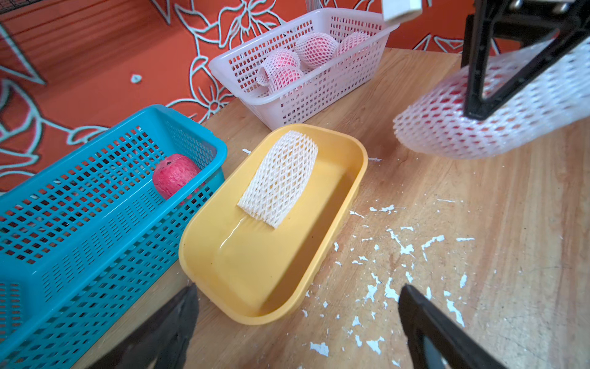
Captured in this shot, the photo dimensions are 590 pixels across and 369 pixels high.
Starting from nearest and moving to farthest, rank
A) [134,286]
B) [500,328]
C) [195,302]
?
[195,302] < [500,328] < [134,286]

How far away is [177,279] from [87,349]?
113mm

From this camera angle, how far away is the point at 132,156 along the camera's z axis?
1.261 feet

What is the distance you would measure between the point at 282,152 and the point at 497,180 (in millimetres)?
295

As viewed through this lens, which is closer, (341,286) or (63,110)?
(341,286)

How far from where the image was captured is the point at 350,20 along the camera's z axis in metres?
0.505

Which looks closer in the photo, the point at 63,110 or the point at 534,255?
the point at 534,255

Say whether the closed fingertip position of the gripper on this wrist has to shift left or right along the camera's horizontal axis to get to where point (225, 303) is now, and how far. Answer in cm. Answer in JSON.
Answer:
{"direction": "left", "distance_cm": 6.9}

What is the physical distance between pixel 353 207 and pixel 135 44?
0.502m

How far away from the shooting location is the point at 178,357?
3.24 inches

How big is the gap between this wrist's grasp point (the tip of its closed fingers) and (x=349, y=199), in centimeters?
14.9

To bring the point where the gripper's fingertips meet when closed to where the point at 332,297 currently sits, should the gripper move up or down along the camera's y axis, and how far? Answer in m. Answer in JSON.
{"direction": "down", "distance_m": 0.076}

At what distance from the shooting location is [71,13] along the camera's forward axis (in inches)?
13.09

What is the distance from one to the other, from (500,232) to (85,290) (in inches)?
17.75

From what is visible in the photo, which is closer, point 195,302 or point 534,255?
point 195,302

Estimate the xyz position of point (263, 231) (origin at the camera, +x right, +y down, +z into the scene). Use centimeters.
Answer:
(-5.1, 7.2, 29.8)

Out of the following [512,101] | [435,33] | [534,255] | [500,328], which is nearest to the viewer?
[512,101]

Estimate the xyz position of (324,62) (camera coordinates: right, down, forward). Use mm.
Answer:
(62, -267, 509)

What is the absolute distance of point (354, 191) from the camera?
236mm

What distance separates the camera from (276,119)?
0.382 m

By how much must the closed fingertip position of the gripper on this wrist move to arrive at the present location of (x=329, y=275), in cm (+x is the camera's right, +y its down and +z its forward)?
(3.7, 5.8, 15.4)

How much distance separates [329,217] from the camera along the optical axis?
0.956 feet

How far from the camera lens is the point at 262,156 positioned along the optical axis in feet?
1.070

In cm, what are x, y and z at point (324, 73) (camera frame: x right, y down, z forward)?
(4.7, -17.8, 37.7)

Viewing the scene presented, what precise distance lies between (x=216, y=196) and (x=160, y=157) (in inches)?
8.99

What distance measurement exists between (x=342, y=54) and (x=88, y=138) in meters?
0.502

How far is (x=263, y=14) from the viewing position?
59.1 centimetres
